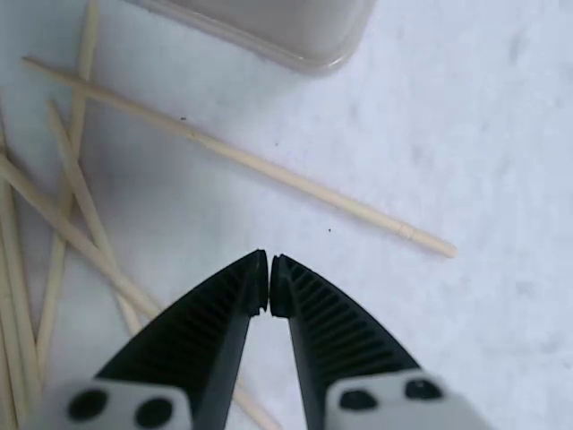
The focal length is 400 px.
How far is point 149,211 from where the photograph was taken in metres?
0.173

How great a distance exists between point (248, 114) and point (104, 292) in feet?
0.325

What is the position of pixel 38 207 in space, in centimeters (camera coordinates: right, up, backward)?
(-11.1, 0.3, -17.4)

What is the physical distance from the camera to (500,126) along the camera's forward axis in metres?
0.165

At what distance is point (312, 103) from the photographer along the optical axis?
0.551ft

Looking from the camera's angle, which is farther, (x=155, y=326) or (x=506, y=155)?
(x=506, y=155)

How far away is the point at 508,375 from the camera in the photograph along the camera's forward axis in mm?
170

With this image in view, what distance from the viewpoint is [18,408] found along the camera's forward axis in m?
0.178

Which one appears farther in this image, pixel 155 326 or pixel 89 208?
pixel 89 208

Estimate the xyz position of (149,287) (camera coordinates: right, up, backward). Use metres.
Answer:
(-0.064, -0.031, -0.175)

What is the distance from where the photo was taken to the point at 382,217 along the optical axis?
0.169 metres

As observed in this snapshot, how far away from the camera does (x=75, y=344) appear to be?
0.583ft

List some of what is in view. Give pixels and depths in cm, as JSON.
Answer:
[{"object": "single chopstick", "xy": [269, 171], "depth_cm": 17.0}]

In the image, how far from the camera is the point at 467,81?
16.5 centimetres

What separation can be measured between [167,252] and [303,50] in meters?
0.100

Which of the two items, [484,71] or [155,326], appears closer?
[155,326]

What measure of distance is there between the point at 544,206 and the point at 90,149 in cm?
19.1

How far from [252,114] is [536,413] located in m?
0.174
